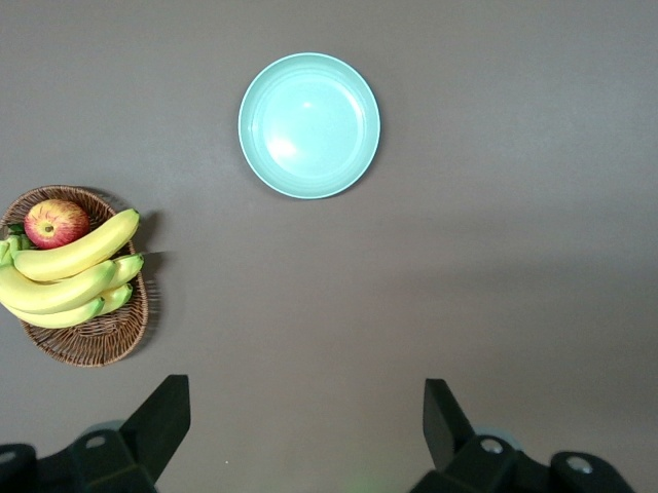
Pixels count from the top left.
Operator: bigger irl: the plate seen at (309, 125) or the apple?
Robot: The plate
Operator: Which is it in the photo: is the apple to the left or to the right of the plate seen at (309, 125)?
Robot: Left
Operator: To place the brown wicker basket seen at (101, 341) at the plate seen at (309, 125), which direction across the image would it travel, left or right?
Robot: Right
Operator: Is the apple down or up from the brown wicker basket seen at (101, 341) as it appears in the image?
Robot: Up
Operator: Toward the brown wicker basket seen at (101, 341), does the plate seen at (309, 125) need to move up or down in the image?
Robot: Down
